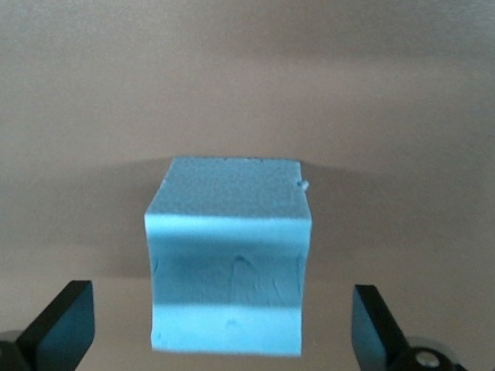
Teleop here, how wide is the blue block so I can set the jaws?
5.4 centimeters
Along whichever side is longest, how long is the blue block?
8.0 centimeters
At what distance from the camera does the blue block appear?
15.0 centimeters
